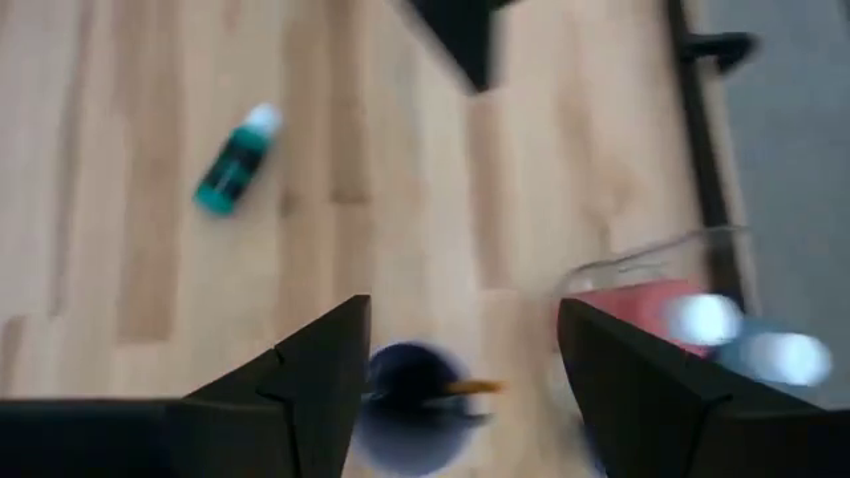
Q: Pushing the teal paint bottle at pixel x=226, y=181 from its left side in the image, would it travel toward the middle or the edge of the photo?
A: the middle
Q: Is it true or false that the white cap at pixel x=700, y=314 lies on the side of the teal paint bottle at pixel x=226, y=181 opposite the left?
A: true
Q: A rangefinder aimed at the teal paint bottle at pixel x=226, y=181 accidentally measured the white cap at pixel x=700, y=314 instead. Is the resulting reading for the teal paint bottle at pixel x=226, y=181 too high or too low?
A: too low
